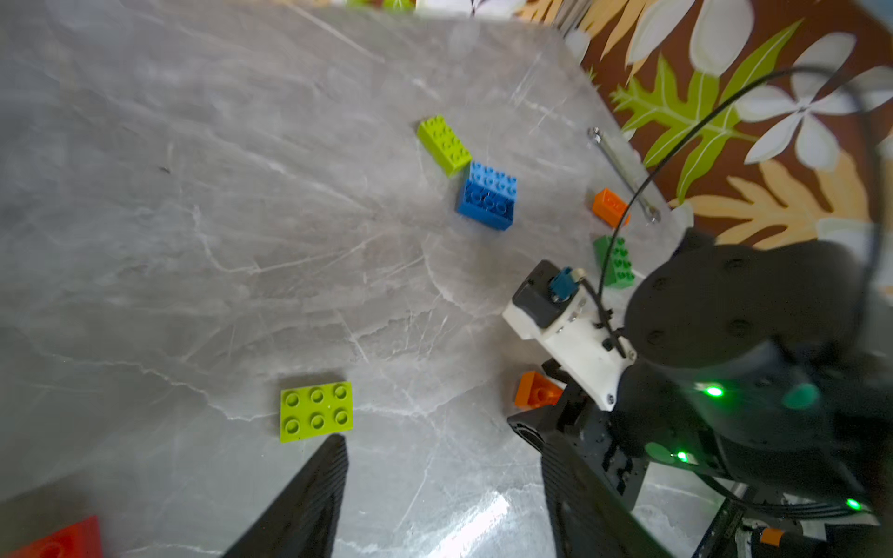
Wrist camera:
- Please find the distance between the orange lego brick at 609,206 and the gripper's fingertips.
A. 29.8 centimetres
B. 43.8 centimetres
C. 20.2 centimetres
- B. 43.8 centimetres
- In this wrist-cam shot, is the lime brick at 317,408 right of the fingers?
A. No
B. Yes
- A. No
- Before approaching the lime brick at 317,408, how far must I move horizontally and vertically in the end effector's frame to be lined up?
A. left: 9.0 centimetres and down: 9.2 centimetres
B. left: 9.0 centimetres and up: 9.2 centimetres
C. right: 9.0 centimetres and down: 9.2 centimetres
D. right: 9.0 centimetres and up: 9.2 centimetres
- A. left: 9.0 centimetres and down: 9.2 centimetres
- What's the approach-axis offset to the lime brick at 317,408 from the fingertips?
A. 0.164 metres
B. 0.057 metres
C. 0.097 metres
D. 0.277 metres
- C. 0.097 metres
